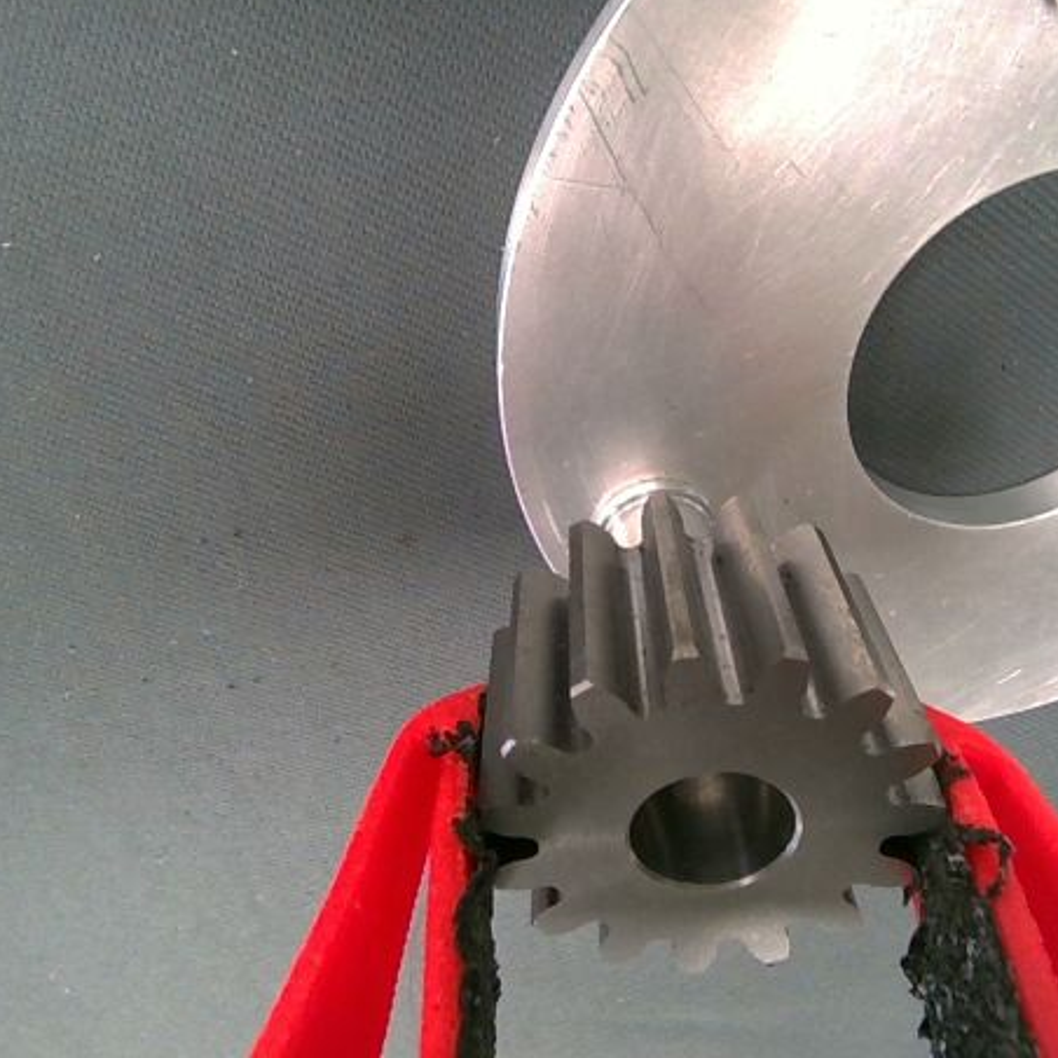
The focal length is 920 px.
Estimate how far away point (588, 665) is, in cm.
7.4
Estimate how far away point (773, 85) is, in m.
0.098
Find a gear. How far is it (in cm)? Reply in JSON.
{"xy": [712, 743], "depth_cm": 7.5}
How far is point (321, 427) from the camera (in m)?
0.122
